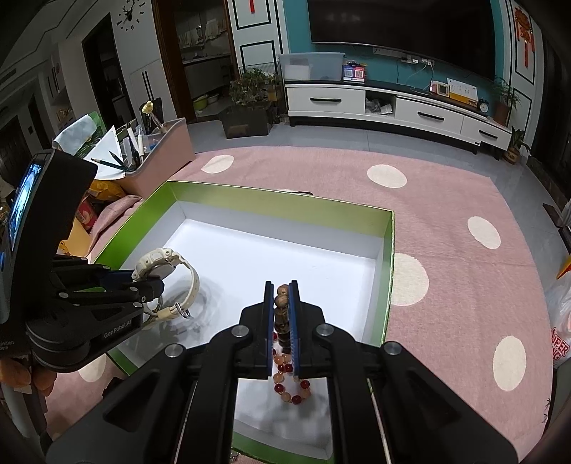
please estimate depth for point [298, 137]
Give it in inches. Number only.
59
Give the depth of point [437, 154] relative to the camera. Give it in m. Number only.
1.24
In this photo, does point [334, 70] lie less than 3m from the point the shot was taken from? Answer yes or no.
Yes.
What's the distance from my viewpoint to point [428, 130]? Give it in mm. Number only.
1296
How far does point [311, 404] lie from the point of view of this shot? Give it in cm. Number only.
14
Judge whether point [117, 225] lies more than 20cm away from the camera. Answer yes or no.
Yes.
